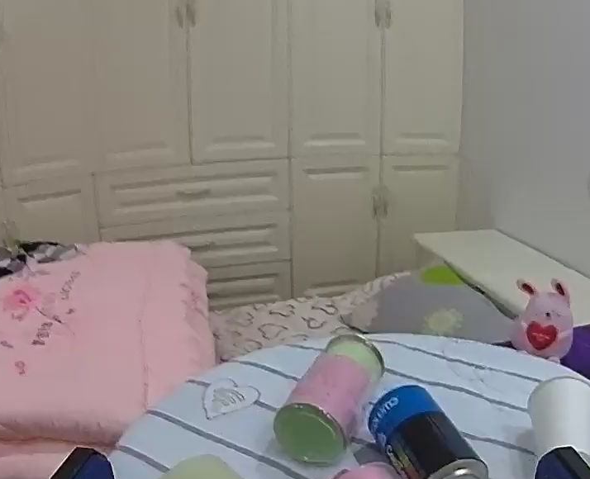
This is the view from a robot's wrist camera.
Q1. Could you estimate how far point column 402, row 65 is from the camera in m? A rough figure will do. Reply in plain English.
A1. The camera sees point column 402, row 65 at a depth of 2.1 m.

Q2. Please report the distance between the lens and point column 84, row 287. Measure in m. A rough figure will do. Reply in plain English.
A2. Relative to the camera, point column 84, row 287 sits at a depth of 1.2 m.

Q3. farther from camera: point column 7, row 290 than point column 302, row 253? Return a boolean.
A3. false

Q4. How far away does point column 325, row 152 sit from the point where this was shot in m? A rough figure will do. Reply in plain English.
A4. By my estimate, point column 325, row 152 is 2.1 m from the camera.

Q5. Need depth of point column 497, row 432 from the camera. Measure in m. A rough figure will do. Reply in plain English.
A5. The camera is separated from point column 497, row 432 by 0.4 m.

